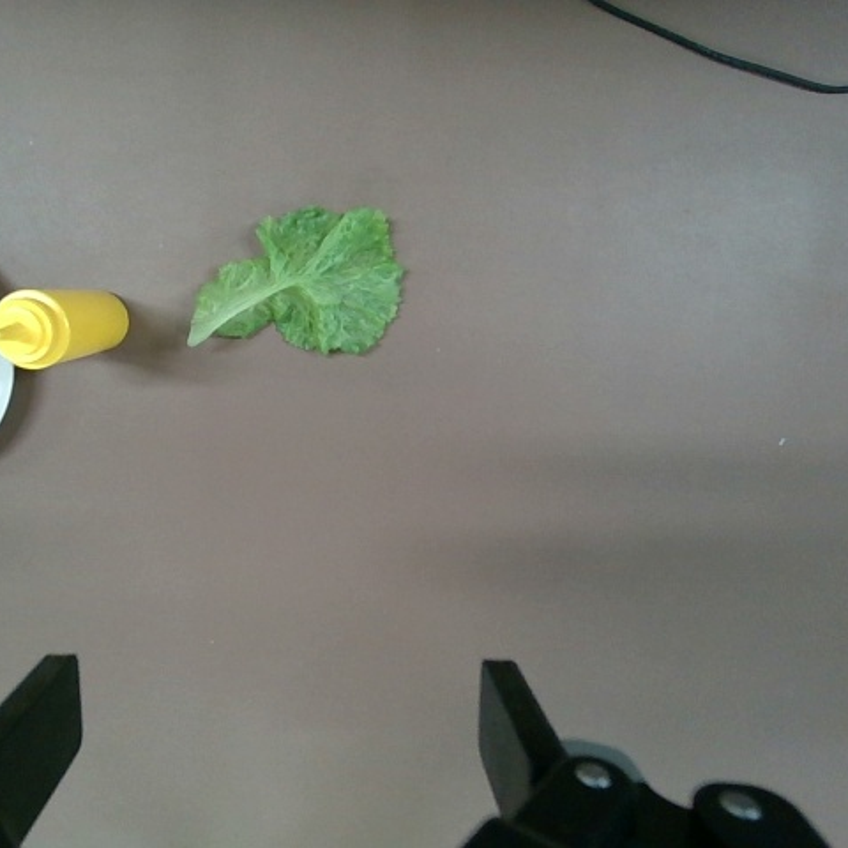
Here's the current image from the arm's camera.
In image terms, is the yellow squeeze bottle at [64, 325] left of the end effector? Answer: yes
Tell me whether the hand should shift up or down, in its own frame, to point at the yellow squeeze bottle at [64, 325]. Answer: up
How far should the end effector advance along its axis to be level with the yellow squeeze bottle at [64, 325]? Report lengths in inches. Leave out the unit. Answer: 10.4
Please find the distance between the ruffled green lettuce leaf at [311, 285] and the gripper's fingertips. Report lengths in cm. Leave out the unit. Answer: 39.1
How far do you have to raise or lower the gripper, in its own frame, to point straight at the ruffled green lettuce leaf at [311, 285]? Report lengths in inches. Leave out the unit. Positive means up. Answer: 4.9
